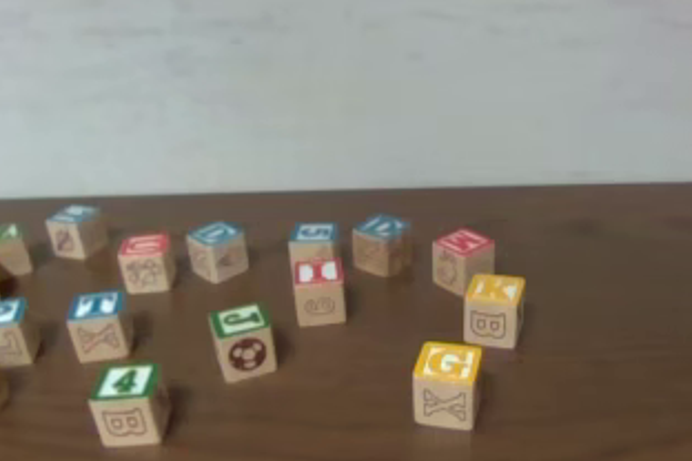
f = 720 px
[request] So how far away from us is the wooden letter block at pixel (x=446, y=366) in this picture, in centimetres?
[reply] 35
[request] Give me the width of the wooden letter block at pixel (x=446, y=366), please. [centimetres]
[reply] 3
